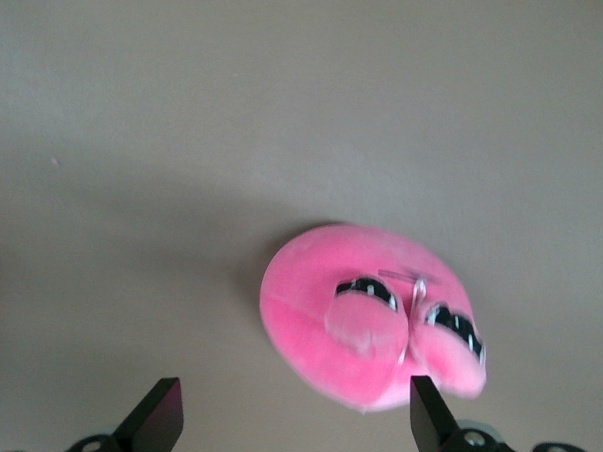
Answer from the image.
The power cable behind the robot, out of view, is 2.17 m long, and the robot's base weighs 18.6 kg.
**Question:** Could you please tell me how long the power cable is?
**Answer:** It is 2.17 m long.

**Question:** how far do the fingers have to go forward to get to the toy at (x=365, y=315)
Round it. Say it as you would aloud.
**Answer:** Five centimetres.

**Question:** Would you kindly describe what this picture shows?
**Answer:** A rounded pink plush item with two black-and-white patches lies on a plain greyish-beige surface, with dark gripper jaws at the bottom edge.

**Question:** What planar nudge makes the fingers point straight at the toy at (x=365, y=315)? Round it. Say it as you would aloud.
**Answer:** Four centimetres right, one centimetre up.

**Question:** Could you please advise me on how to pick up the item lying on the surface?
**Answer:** Close the jaws gently around its soft body and lift it slowly, without pulling on its stitching.

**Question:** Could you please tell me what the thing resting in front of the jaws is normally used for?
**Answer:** It looks like a plush toy, which is normally used for playing or cuddling.

